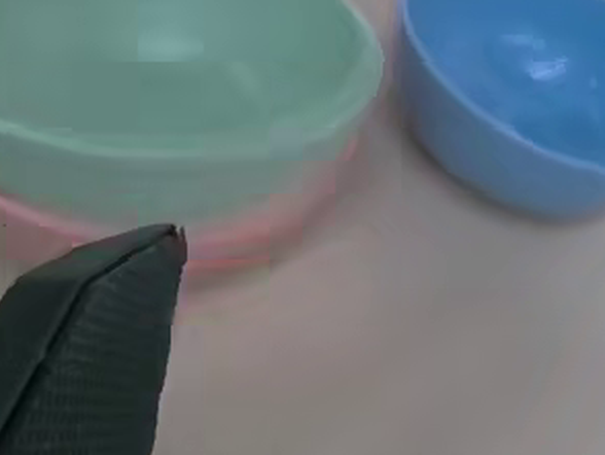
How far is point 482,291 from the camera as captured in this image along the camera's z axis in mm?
302

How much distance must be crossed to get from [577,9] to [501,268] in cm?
15.9

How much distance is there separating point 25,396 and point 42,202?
0.569 ft

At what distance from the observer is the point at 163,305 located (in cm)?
9.8

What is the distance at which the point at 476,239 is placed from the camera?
12.52 inches

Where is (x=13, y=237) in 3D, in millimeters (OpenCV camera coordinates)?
(-86, 3, 255)

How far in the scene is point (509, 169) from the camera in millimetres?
303

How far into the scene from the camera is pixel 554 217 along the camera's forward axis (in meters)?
0.34

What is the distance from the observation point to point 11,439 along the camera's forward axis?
64mm

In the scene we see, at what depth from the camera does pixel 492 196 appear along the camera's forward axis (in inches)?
12.71

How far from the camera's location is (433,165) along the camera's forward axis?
33.5 centimetres

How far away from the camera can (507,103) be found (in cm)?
37.1

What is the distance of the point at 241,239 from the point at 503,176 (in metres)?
0.10

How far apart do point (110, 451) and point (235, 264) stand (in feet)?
0.65

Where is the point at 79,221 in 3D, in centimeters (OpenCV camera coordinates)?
(-6.2, -0.2, 23.6)

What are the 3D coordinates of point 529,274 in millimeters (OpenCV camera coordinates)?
(89, 19, 314)
